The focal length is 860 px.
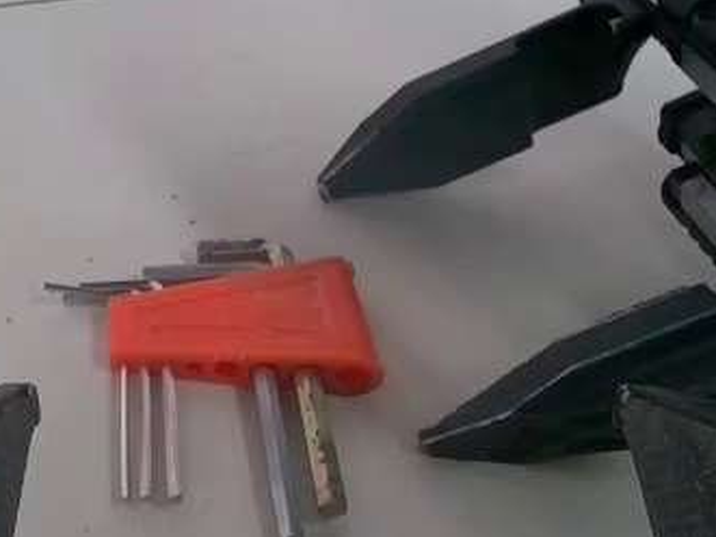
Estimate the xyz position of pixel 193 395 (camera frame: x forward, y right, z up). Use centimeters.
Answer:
(15.8, -3.1, -2.4)

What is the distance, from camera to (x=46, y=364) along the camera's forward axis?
0.15 metres

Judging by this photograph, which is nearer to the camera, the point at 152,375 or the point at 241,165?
the point at 152,375

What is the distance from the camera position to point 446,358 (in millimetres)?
177

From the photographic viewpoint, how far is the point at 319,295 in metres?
0.17

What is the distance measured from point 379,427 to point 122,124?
104 millimetres

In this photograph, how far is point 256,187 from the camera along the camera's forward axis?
20.3cm

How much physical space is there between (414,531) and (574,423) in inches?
1.30

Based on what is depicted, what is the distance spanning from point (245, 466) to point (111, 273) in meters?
0.05

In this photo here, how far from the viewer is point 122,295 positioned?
0.553 feet

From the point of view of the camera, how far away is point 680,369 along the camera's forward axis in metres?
0.14

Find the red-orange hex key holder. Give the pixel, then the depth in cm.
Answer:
[243, 323], 16.5 cm

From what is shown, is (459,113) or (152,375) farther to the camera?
(459,113)

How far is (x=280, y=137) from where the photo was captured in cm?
22.1

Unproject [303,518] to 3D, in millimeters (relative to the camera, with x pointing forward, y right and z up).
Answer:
(144, -9, -43)

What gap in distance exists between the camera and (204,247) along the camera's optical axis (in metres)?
0.18

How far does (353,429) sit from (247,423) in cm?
2.0

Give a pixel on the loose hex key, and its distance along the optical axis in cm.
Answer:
(102,286), 16.8 cm
